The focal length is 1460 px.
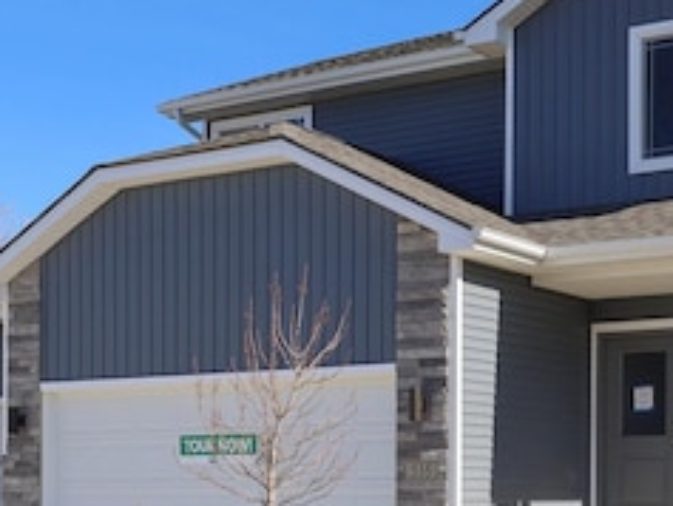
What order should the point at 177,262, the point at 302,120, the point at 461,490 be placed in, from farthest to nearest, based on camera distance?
the point at 302,120
the point at 177,262
the point at 461,490

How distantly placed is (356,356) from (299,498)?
1.49 metres

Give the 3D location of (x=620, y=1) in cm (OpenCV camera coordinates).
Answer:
(308, -273, 1566)

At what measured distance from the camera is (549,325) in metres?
15.0

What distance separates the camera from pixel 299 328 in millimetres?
14522

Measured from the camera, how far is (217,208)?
1562 centimetres

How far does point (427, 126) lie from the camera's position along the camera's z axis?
59.2 ft

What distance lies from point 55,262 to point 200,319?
93.8 inches

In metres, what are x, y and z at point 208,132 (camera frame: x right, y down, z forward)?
(-1.75, -1.68, 20.60)

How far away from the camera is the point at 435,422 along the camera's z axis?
13.6m

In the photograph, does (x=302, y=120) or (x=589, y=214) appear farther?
(x=302, y=120)

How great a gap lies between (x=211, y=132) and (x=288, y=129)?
216 inches

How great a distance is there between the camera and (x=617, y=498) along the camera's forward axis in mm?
15156

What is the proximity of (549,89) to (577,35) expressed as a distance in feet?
2.21

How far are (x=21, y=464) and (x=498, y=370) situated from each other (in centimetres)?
606

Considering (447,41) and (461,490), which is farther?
(447,41)

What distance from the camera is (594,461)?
15.3 m

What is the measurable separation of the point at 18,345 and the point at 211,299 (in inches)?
120

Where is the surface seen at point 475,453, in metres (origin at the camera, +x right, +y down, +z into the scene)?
(1.31, 1.89, 13.75)

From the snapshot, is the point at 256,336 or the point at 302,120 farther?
the point at 302,120

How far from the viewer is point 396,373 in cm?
1400

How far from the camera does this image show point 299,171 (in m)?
14.9

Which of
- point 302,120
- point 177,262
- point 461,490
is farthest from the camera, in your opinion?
point 302,120
